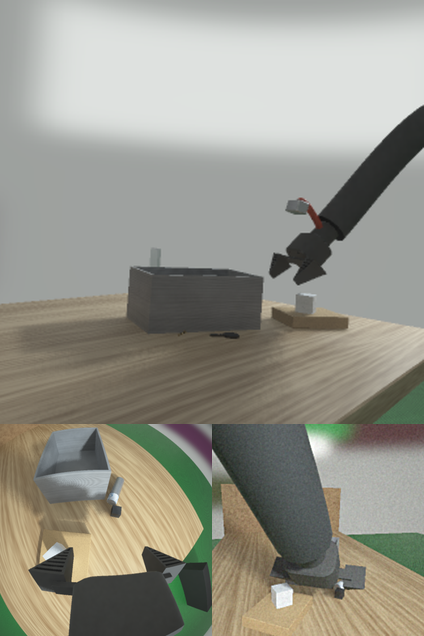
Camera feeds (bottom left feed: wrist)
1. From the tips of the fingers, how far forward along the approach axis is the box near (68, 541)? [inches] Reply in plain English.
The approach depth from the fingertips to the box near (68, 541) is about 1.9 inches.
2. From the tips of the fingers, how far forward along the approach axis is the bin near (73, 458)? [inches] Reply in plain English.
The approach depth from the fingertips to the bin near (73, 458) is about 9.0 inches.
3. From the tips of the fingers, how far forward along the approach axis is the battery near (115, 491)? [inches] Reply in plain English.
The approach depth from the fingertips to the battery near (115, 491) is about 4.8 inches.
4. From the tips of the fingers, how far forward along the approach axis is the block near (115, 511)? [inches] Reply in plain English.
The approach depth from the fingertips to the block near (115, 511) is about 3.6 inches.
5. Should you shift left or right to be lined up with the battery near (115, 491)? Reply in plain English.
To line up with the battery near (115, 491), the gripper must shift right.
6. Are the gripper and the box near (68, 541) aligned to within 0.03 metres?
No.
